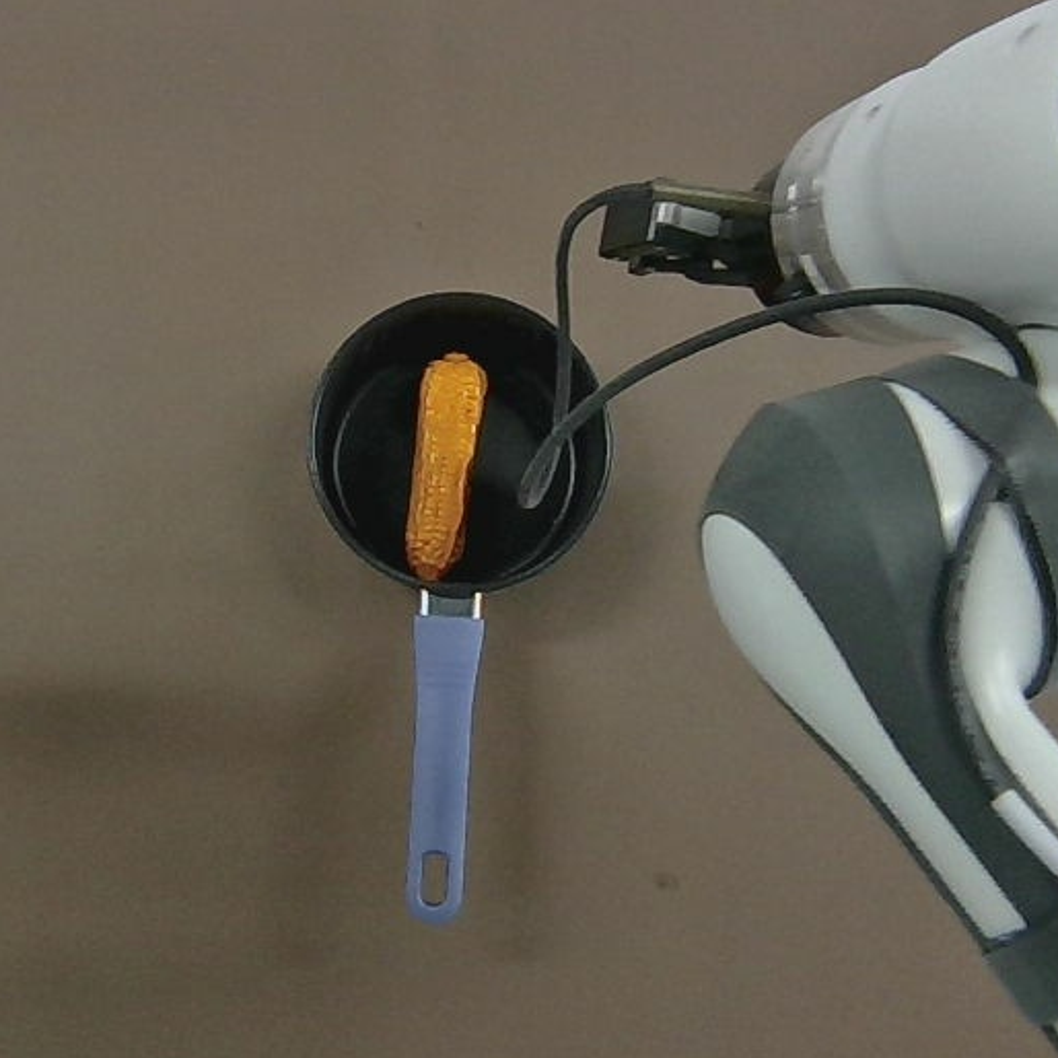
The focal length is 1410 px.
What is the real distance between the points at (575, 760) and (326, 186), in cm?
39.5
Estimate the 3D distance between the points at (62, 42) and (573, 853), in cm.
61.2
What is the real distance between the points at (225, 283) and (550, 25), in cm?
27.3
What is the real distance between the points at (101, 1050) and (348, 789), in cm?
20.8
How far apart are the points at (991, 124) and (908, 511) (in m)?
0.100
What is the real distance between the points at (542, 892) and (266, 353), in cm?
37.3
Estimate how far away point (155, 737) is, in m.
0.857
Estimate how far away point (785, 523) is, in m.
0.377
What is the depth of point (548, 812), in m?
0.855
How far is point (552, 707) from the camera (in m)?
0.862
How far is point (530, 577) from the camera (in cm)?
87.1
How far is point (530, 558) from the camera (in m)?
0.872
